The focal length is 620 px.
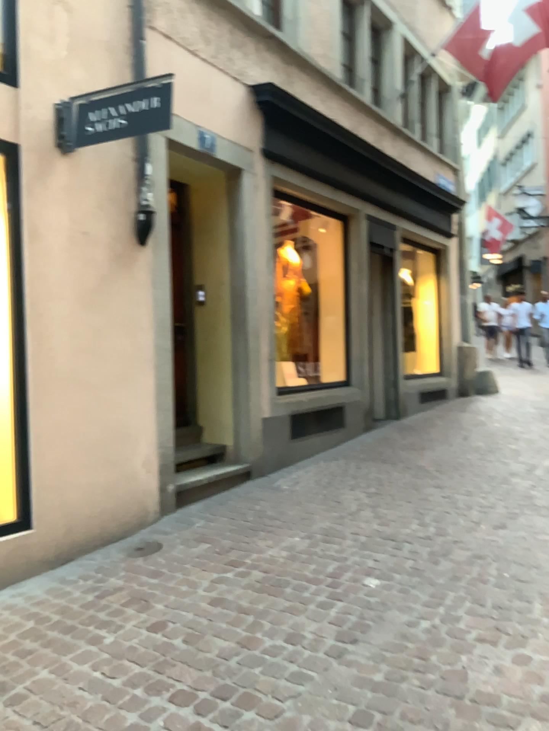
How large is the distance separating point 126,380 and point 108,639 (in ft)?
5.90

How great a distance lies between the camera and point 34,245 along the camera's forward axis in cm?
355

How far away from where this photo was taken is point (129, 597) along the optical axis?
10.2ft

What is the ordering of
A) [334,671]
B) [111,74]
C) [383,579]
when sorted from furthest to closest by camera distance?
[111,74]
[383,579]
[334,671]

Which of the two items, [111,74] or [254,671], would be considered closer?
[254,671]

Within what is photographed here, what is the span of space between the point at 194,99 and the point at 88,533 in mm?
3048

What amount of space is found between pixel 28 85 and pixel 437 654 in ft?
11.8

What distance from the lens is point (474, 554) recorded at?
3.47 meters

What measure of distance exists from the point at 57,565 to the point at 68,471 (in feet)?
1.77

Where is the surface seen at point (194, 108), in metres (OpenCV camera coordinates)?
(-0.56, -1.78, 4.38)

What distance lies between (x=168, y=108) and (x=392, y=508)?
119 inches

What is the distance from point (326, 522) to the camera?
163 inches

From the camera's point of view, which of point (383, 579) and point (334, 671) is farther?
point (383, 579)

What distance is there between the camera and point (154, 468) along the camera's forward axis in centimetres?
431

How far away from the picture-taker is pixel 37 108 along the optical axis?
3.59 m

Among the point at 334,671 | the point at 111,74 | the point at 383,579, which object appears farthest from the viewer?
the point at 111,74

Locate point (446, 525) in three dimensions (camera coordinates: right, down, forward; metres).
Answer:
(1.11, 1.08, 3.96)

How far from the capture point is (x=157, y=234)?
14.0ft

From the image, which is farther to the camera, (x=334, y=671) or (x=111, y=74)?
(x=111, y=74)

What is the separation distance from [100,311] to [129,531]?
1.46m

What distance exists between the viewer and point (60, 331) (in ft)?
12.1

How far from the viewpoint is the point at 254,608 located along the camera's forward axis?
2926 mm

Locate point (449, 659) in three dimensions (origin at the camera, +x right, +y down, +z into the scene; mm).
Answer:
(681, 1173, 2385)
